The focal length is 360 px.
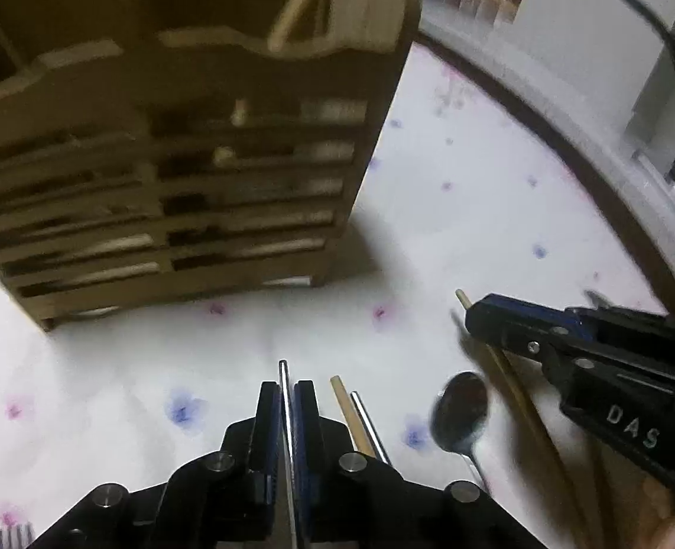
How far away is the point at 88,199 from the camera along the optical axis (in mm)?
89

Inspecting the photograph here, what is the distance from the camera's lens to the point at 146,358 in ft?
0.435

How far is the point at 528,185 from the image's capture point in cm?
29.9

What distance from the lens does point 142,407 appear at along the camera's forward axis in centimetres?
12.0

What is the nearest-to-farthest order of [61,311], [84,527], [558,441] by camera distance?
1. [84,527]
2. [61,311]
3. [558,441]

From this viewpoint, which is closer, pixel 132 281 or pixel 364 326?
pixel 132 281

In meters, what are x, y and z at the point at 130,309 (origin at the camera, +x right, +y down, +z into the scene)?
(-0.091, 0.014, 0.143)

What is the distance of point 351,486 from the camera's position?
6.7cm

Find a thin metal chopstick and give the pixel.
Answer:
[284, 379]

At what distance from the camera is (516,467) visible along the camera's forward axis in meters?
0.146

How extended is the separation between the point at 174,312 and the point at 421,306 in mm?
121

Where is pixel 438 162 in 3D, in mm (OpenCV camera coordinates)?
(83, -89, 276)

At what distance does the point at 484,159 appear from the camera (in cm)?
30.2

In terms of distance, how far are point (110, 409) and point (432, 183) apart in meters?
0.242

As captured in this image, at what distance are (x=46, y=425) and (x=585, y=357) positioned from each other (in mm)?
214

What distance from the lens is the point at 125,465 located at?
0.105 m

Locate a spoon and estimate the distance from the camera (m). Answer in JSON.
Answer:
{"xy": [461, 415], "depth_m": 0.143}

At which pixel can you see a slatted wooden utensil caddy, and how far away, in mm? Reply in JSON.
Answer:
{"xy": [159, 148], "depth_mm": 89}

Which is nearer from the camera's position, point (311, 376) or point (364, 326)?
point (311, 376)

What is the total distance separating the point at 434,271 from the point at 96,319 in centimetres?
17.7

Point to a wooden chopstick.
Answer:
[348,415]
